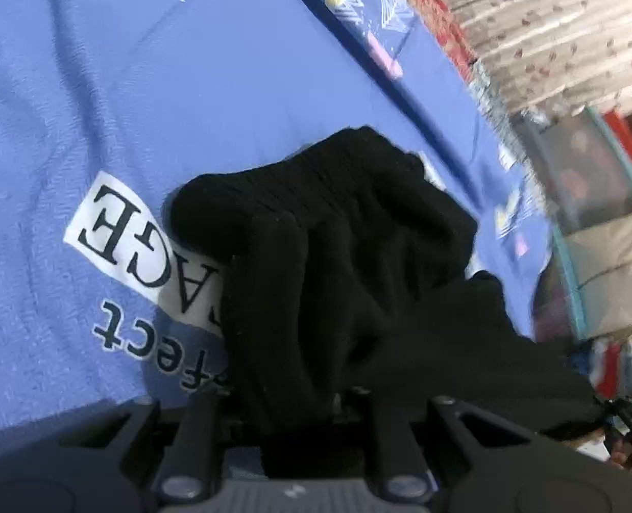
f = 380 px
The depth of the surface at (587, 231) is 35.4 inches.
The depth of the surface at (570, 230) is 38.0 inches.
The depth of the surface at (587, 117) is 44.9 inches.
The depth of the surface at (98, 94) is 5.6 inches.
The depth of the surface at (161, 33) is 7.5 inches.
The depth of the surface at (57, 132) is 4.8 inches.
